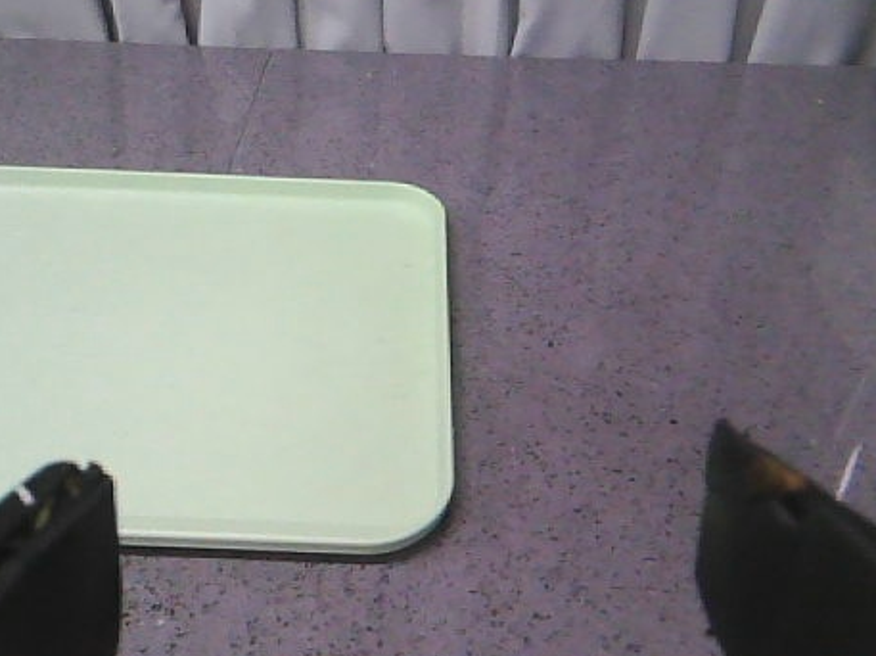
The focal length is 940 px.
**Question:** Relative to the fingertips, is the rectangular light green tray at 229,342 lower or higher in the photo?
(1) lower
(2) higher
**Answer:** 2

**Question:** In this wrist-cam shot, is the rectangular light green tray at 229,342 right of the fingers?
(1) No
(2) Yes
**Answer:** 1

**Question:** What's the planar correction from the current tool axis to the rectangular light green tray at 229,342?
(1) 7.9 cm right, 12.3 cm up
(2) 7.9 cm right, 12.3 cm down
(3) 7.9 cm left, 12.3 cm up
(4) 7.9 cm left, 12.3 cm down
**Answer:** 4

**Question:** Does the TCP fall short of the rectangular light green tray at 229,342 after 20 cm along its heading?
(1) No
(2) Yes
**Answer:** 2

